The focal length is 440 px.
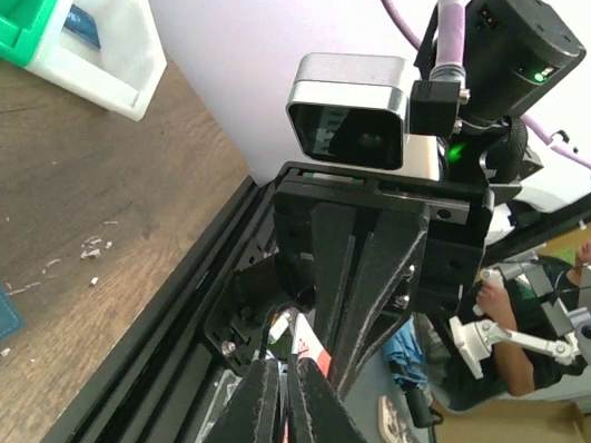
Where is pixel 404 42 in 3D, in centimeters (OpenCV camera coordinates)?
(16.3, -26.8, 65.9)

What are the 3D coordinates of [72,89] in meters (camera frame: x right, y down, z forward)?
(-0.204, -0.121, 0.391)

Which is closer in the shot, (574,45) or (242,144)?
(574,45)

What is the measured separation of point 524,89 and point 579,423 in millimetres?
3432

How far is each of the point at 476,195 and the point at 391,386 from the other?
64.3 cm

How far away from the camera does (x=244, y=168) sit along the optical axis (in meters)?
0.692

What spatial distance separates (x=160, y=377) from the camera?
35.3 centimetres

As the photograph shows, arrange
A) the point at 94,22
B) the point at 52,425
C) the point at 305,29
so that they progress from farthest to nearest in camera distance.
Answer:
the point at 305,29 → the point at 94,22 → the point at 52,425

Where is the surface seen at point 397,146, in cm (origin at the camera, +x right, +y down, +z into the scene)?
(3.8, -2.8, 16.2)

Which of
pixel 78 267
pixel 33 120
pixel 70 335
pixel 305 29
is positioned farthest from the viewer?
pixel 305 29

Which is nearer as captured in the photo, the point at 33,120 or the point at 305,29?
the point at 33,120

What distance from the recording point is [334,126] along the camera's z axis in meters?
0.161

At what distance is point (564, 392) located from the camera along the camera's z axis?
2.890m

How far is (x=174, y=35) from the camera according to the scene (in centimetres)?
69.8

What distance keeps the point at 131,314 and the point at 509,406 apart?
330.1cm

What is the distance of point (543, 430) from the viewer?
2792 millimetres

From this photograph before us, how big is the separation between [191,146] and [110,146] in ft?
0.507

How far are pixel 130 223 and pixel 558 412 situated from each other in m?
3.352

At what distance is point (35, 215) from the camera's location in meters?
0.325

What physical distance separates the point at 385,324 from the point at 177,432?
9.02 inches

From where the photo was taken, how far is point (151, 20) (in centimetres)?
47.6

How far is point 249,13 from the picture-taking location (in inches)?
26.35

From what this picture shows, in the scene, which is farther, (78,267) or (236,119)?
(236,119)
